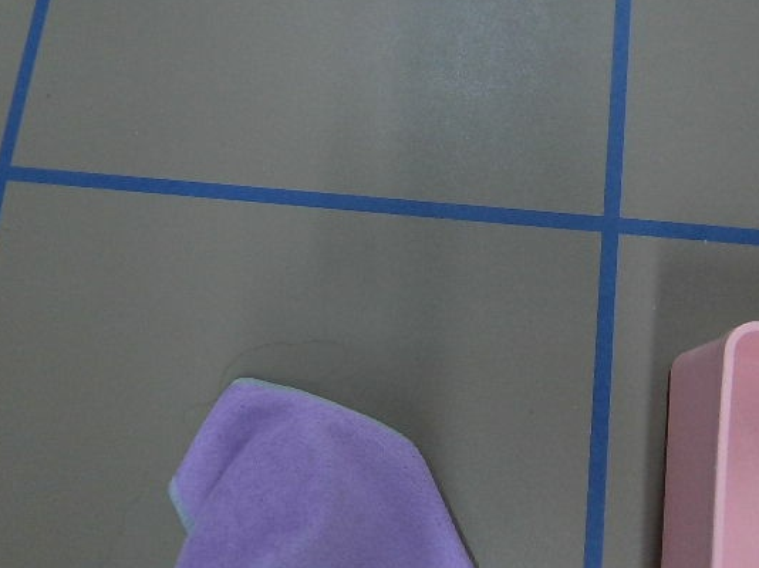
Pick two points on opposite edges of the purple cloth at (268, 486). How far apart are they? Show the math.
Physical span ≈ 15.4 cm
Opposite edges: (171, 486), (435, 486)
Span in pixels = 435 - 171 = 264 px
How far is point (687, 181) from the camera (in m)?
0.403
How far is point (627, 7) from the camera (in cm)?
42.8
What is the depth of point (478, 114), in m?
0.421
